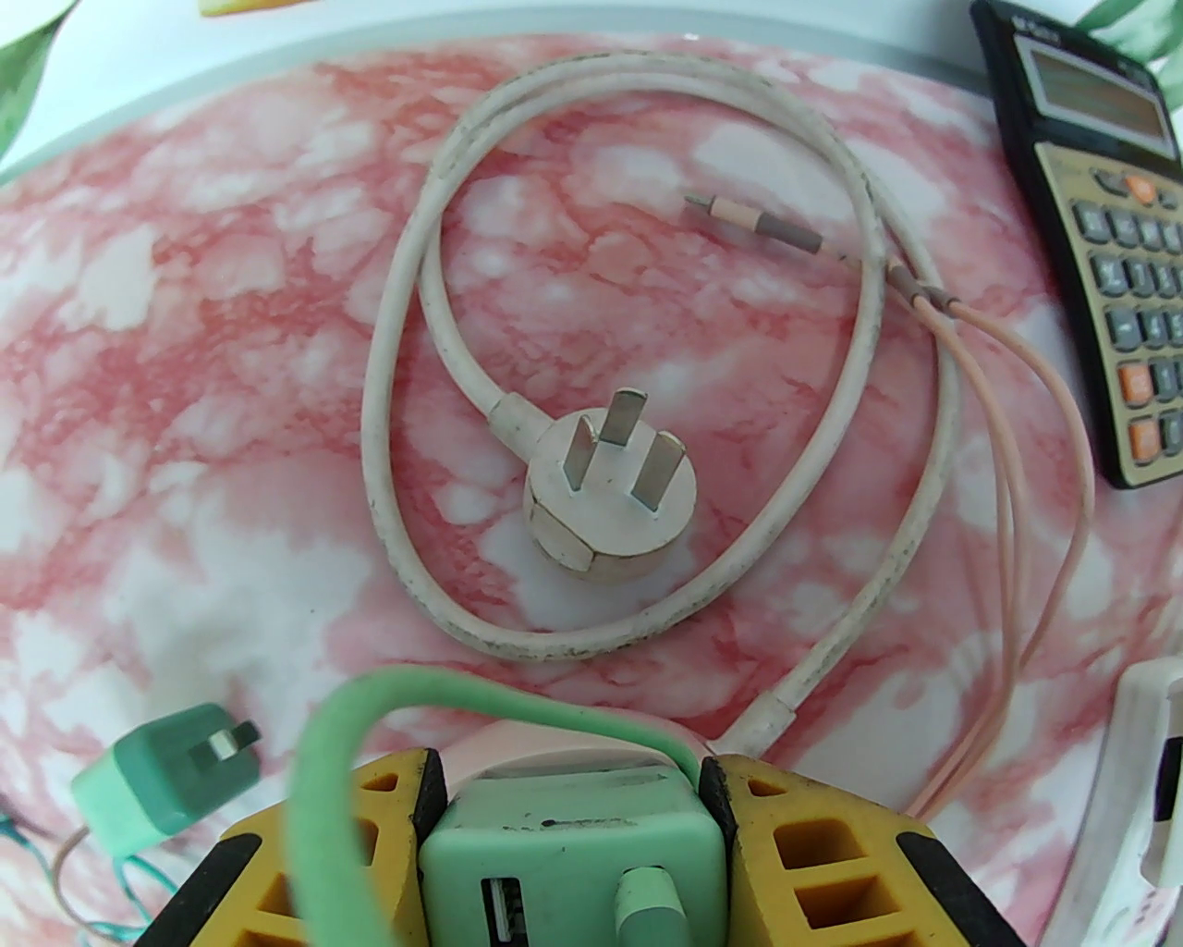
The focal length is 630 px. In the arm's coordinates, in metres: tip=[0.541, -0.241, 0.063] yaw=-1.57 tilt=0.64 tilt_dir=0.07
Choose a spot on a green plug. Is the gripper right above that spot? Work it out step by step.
Green plug: at (554, 842)
Where the gripper would land: (541, 764)
Gap right in the image ≈ 0.003 m
Gap up in the image ≈ 0.000 m
Image right, in the arm's axes = (cos(yaw), sin(yaw)) = (cos(-1.57), sin(-1.57)) = (0.001, -1.000)
Image up, in the arm's axes = (-sin(yaw), cos(yaw)) = (1.000, 0.001)
Move = gap right × image right + gap up × image up = 0.003 × (0.001, -1.000) + 0.000 × (1.000, 0.001) = (0.000, -0.003) m
Goal = tip + move = (0.541, -0.241) + (0.000, -0.003) = (0.541, -0.244) m
Length of the move = √(0.000² + (-0.003)²) = 0.003 m
Lined up (within 0.02 m)? 0.003 < 0.02, so yes
